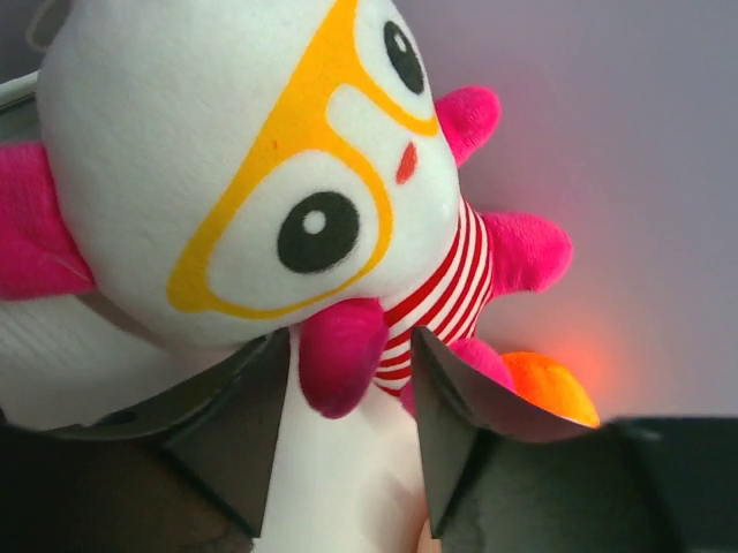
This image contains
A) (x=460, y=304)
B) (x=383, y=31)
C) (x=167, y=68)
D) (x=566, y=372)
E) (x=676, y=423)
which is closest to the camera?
(x=676, y=423)

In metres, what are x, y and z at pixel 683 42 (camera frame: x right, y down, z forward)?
(0.101, -0.076, 0.143)

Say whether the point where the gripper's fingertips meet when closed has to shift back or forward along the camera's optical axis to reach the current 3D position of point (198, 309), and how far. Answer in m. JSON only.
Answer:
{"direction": "back", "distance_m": 0.041}

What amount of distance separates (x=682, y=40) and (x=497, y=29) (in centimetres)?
5.9

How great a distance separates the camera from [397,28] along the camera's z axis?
0.111 metres

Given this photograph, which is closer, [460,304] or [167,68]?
[167,68]

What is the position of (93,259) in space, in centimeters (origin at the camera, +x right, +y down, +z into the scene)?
(-6.1, -0.5, 10.1)

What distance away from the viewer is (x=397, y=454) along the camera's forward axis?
220mm

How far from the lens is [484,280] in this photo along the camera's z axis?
0.181 meters

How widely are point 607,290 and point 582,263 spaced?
2.0 cm

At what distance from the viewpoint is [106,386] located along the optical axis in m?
0.132

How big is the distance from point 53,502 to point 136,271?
0.065m

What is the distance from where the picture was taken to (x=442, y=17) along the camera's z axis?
174 mm

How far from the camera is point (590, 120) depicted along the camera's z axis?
17.2 cm

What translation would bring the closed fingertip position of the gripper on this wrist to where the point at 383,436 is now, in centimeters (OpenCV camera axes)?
(1.3, 5.6, 6.6)

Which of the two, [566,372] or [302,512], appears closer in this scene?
[302,512]

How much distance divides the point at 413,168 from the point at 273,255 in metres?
0.041

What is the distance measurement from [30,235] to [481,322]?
0.228 m

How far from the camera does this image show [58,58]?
0.274 ft

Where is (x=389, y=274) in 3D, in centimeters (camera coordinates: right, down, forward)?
(0.6, -0.2, 12.3)

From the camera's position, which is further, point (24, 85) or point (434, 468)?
point (24, 85)

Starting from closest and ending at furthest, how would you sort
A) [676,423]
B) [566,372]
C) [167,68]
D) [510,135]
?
[676,423]
[167,68]
[510,135]
[566,372]

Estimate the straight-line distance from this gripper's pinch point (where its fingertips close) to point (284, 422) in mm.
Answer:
54

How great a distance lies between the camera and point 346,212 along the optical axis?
0.105 metres

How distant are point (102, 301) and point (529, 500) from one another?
128 millimetres

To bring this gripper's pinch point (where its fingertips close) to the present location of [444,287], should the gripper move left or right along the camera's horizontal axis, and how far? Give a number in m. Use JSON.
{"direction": "right", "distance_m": 0.032}

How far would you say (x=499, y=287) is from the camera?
19.3 cm
